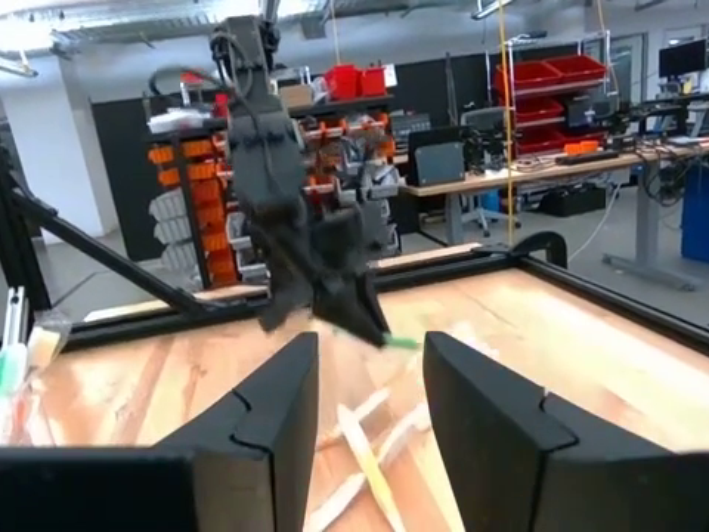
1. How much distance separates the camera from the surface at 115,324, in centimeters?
Roughly 70.7 cm from the viewpoint.
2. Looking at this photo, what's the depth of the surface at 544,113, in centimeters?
I'd estimate 491.2 cm.
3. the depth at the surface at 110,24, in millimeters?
4246 mm, roughly.
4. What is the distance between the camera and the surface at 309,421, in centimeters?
Roughly 8.6 cm from the viewpoint.
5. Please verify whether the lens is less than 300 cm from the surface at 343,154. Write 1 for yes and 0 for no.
1
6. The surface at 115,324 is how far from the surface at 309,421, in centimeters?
Somewhere around 72.0 cm.
